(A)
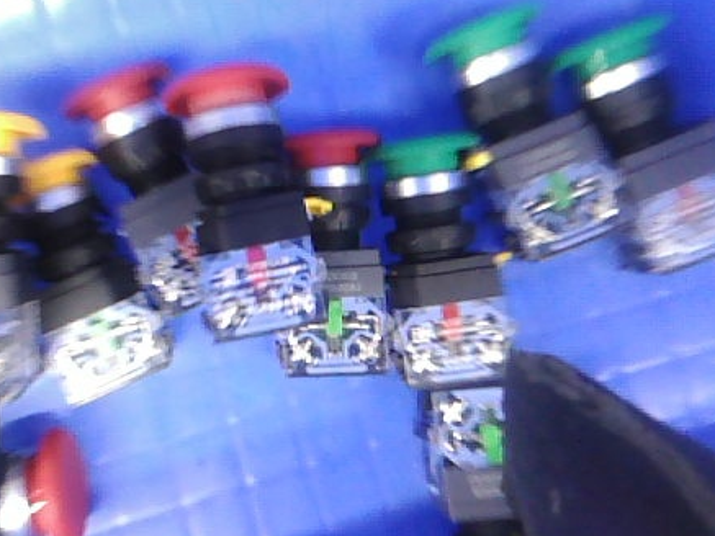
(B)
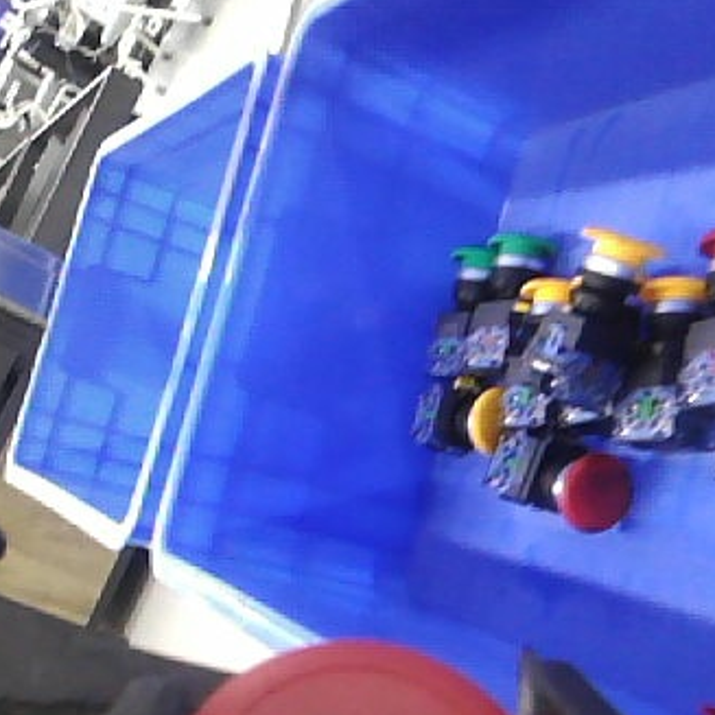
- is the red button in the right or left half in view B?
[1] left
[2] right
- 2
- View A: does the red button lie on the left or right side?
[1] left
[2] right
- 1
